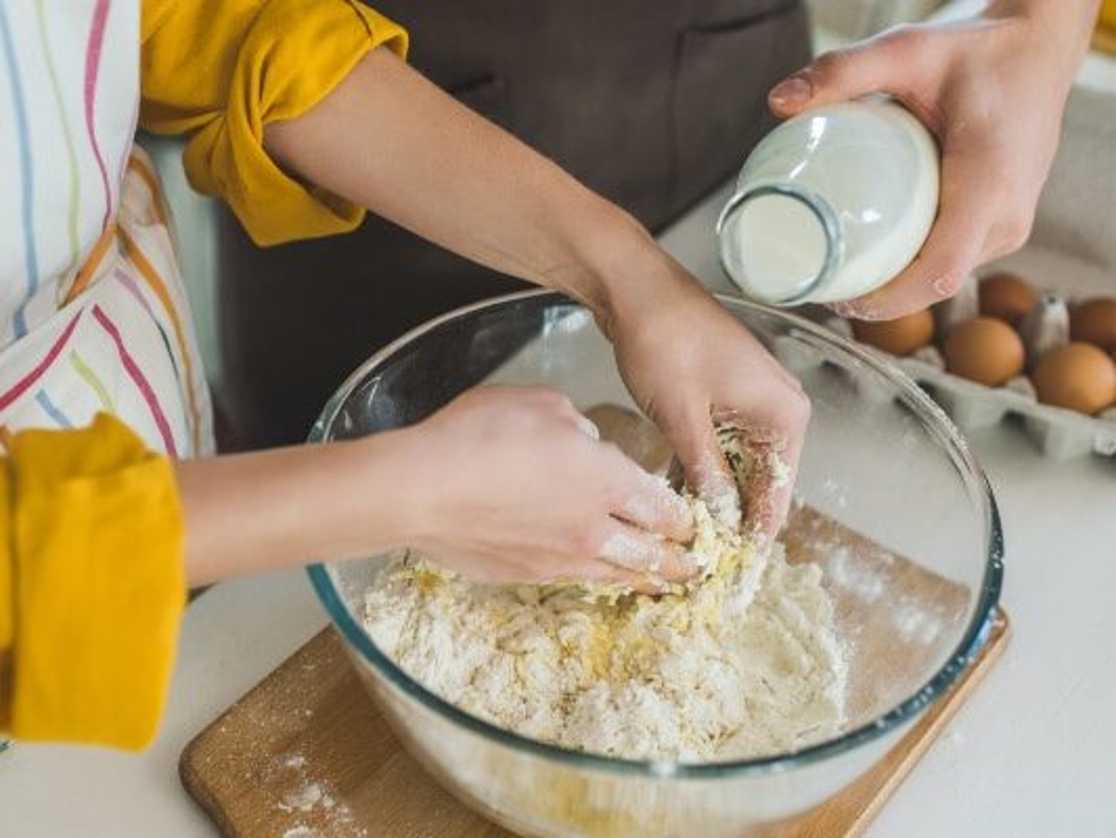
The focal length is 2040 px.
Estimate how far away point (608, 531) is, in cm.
80.7
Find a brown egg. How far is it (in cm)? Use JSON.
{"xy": [985, 350], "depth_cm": 109.4}
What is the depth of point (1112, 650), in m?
0.964
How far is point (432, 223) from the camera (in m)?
0.954
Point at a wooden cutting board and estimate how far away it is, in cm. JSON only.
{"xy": [382, 790], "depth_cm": 86.2}
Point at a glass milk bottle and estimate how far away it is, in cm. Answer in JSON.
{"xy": [830, 204], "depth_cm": 83.1}
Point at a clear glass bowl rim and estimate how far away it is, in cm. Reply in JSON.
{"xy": [683, 767], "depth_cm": 74.4}
